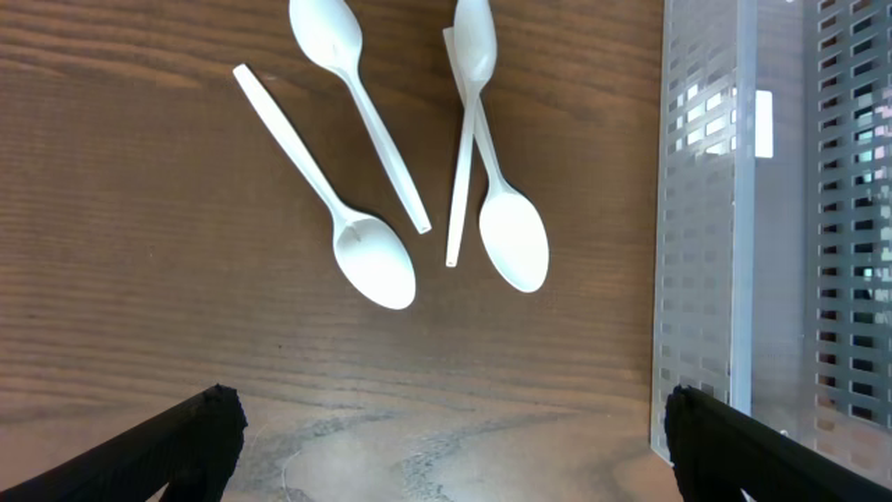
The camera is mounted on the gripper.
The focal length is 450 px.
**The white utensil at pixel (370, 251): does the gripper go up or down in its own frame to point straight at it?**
Down.

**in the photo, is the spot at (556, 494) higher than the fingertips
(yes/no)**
No.

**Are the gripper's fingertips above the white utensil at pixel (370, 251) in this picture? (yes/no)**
No.

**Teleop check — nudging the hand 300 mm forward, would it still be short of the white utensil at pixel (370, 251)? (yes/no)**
No.

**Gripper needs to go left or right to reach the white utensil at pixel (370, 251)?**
left

